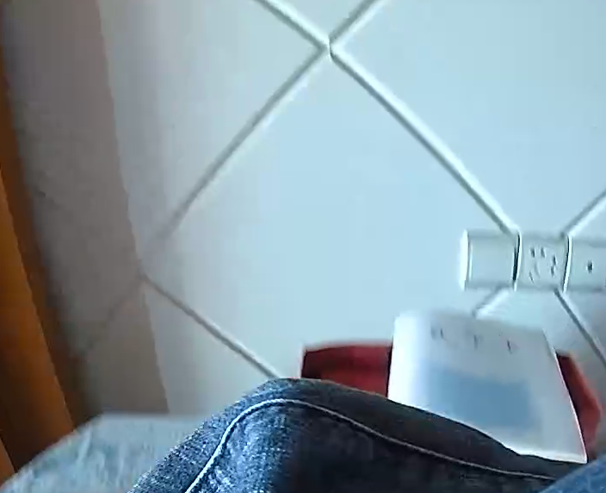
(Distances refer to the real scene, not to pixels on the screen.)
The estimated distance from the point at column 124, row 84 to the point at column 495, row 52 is 0.484 m.
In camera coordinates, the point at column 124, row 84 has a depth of 0.665 m.
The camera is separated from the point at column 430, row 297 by 0.765 m.
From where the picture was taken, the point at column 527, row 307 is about 0.766 m away.
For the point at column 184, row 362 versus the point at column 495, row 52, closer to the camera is the point at column 495, row 52.
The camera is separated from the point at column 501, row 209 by 0.720 m.
